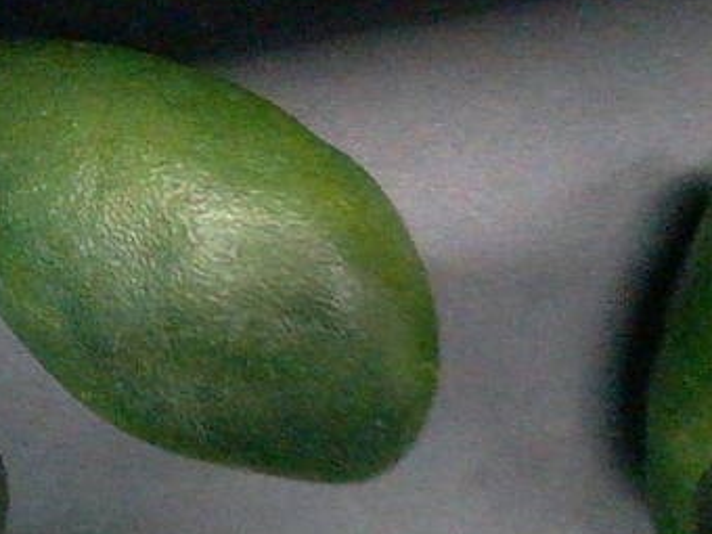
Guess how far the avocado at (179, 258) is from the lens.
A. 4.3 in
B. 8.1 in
A

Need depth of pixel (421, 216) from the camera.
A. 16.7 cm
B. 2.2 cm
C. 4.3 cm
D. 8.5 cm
A

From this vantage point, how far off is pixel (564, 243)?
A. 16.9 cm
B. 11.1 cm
A

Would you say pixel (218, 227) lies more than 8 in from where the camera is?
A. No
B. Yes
A

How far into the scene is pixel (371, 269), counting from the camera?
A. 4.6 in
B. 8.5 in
A

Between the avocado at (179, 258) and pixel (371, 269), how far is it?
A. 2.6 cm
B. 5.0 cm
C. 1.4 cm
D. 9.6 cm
A

